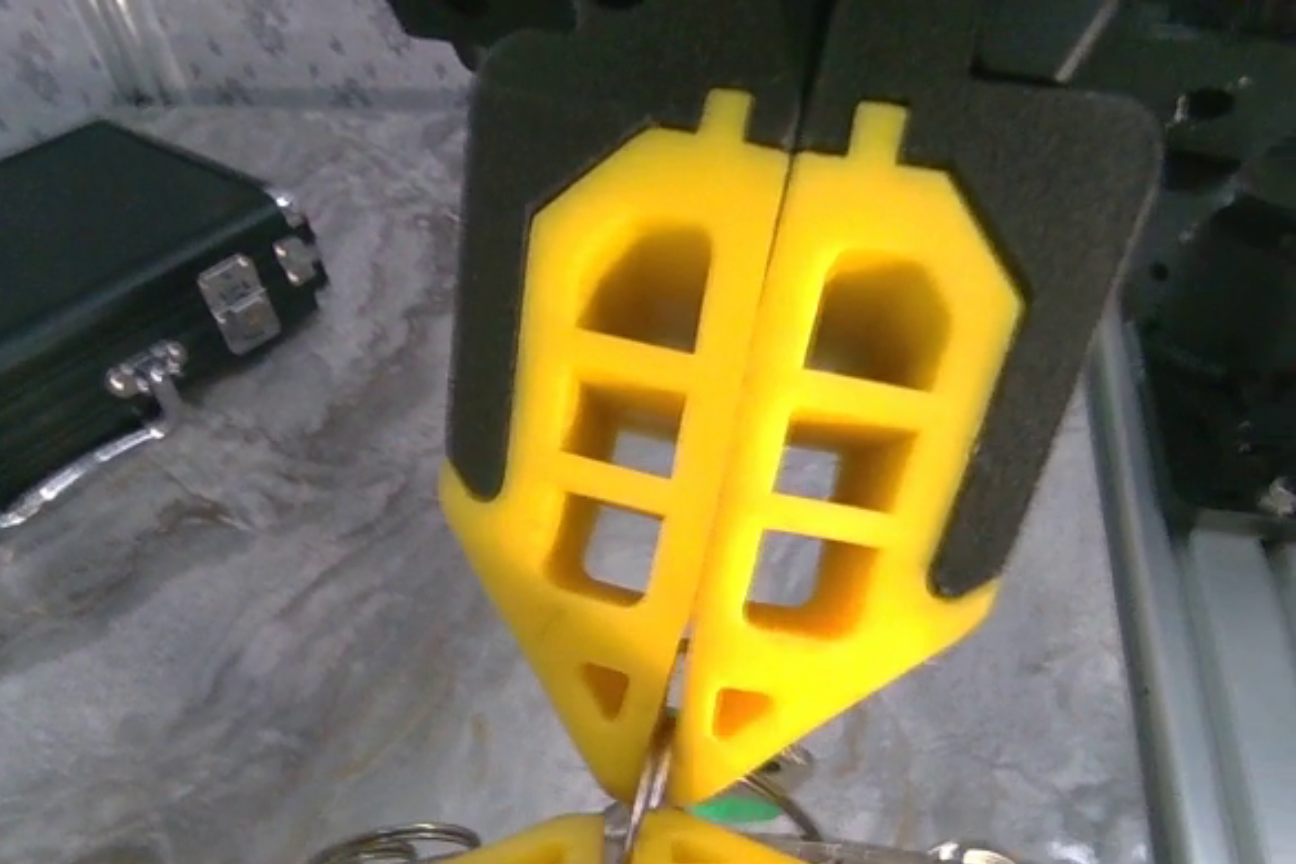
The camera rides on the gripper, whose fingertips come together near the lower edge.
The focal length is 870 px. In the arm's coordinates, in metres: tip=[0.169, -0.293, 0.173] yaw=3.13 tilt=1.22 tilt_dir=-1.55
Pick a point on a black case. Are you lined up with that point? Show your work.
Black case: at (96, 271)
Spot straight below the gripper: (610, 860)
Gap right in the picture: about -0.229 m
Gap up in the picture: about 0.300 m
Picture right, in the arm's axes = (cos(yaw), sin(yaw)) = (cos(3.13), sin(3.13)) = (-1.000, 0.012)
Picture up, in the arm's axes = (-sin(yaw), cos(yaw)) = (-0.012, -1.000)
Move = gap right * picture right + gap up * picture up = -0.229 * (-1.000, 0.012) + 0.300 * (-0.012, -1.000) = (0.225, -0.303) m
Target = tip + move = (0.169, -0.293) + (0.225, -0.303) = (0.394, -0.596) m
Distance to move = sqrt(0.225^2 + (-0.303)^2) = 0.377 m
Lined up (within 0.02 m)? 0.377 >= 0.02, so no
